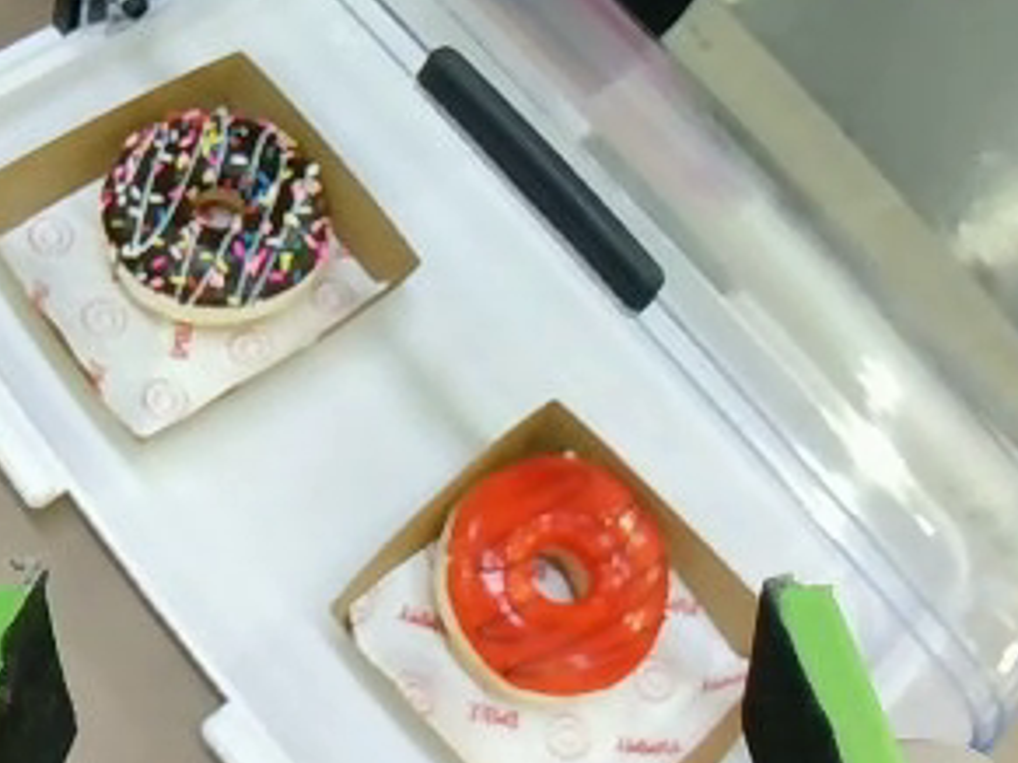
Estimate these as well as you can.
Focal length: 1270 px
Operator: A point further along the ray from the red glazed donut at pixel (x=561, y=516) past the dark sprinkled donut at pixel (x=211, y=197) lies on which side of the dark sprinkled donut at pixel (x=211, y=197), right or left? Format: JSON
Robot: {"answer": "left"}
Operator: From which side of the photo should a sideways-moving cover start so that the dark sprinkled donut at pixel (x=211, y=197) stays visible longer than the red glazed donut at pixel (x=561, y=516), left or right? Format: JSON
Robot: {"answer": "right"}
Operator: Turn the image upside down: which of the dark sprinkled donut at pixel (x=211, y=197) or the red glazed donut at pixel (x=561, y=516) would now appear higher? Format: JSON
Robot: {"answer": "the red glazed donut"}
